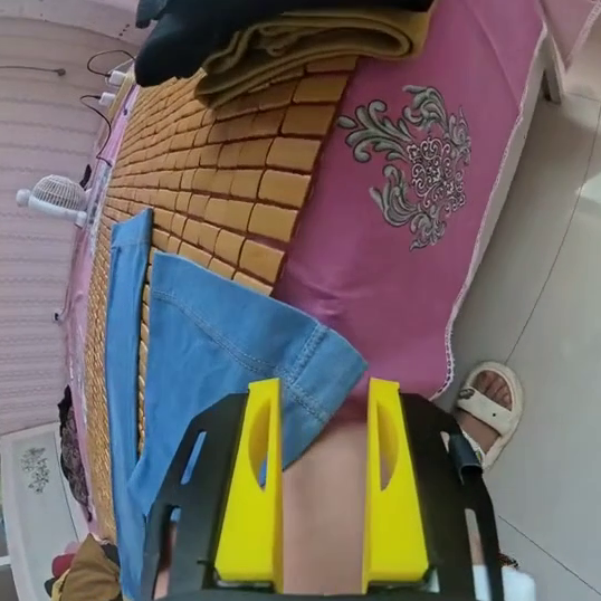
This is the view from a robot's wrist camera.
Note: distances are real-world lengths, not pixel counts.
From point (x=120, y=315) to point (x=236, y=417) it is 0.393 m.
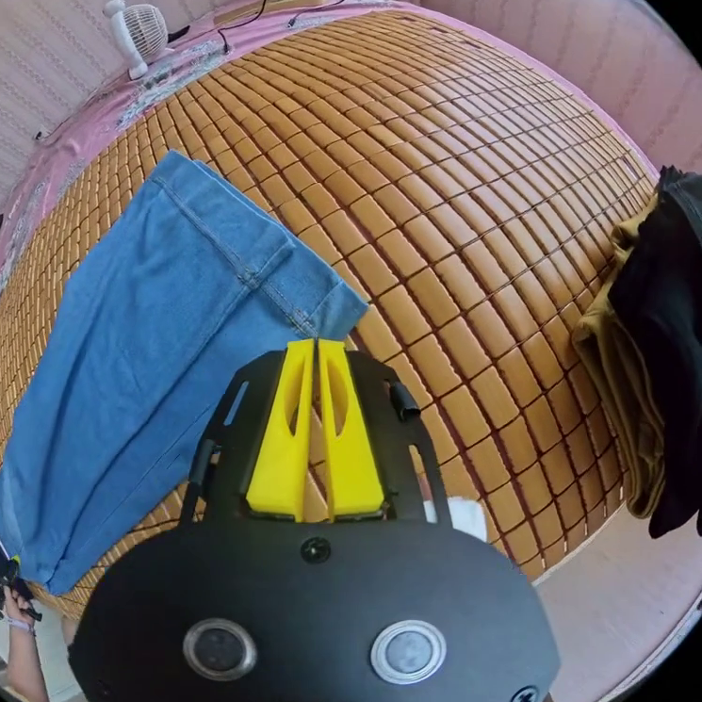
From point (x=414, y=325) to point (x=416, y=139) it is 0.164 m.
